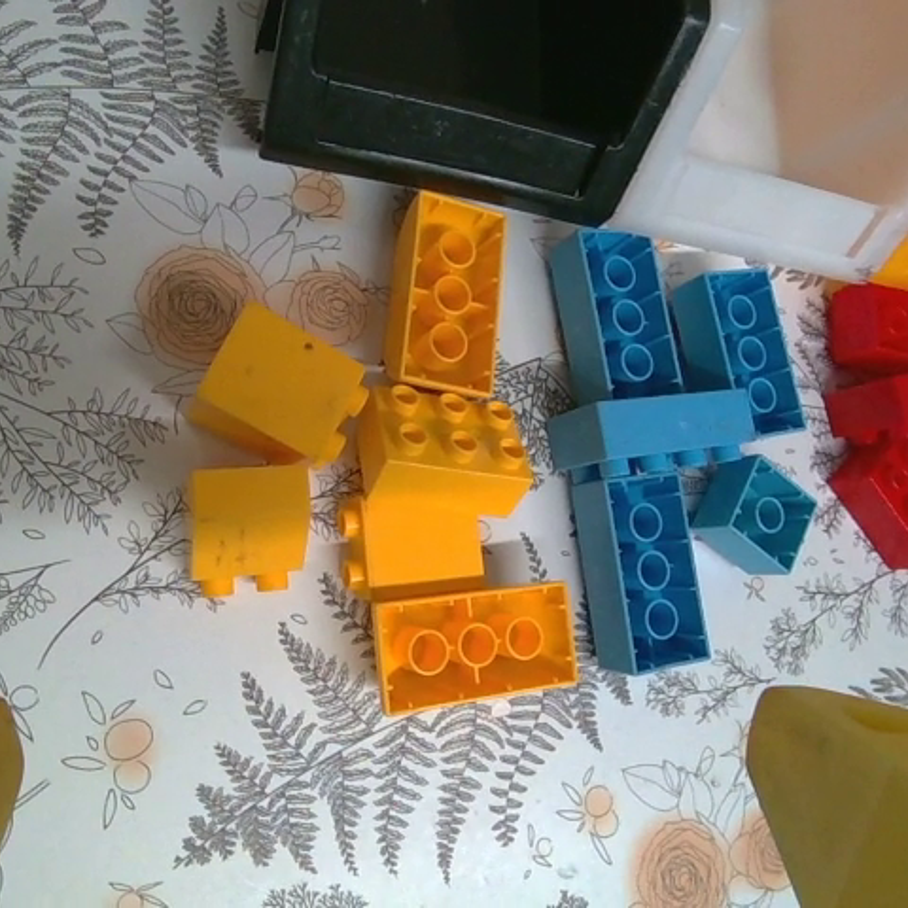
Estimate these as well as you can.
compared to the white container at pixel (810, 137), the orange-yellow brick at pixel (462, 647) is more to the left in this shot.
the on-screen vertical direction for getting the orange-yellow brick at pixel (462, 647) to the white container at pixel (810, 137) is up
